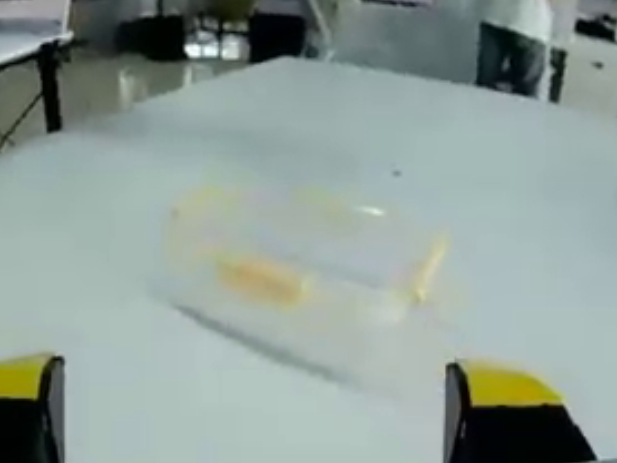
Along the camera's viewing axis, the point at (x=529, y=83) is 2.401 m out.
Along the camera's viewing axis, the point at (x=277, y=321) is 0.346 m out.
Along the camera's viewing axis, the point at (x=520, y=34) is 2.280 m out.
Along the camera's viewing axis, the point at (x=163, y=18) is 4.499 m out.
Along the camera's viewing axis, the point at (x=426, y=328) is 0.348 m out.
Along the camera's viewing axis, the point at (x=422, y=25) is 1.379 m out.
